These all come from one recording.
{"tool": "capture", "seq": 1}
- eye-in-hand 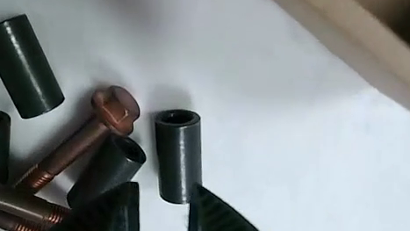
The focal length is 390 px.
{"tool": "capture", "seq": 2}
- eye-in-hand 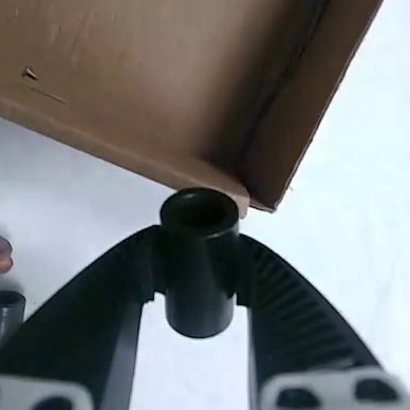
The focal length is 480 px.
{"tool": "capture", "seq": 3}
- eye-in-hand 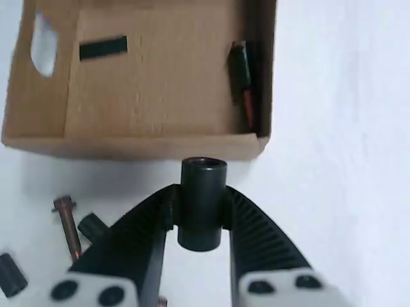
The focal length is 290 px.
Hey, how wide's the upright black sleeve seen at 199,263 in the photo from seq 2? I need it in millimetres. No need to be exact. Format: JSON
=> {"answer_mm": 20}
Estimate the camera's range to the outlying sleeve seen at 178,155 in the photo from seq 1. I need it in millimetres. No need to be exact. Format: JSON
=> {"answer_mm": 144}
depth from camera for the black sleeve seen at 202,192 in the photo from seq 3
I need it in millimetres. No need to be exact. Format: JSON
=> {"answer_mm": 126}
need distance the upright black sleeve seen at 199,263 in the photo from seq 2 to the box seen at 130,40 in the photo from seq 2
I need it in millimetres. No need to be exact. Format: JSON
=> {"answer_mm": 105}
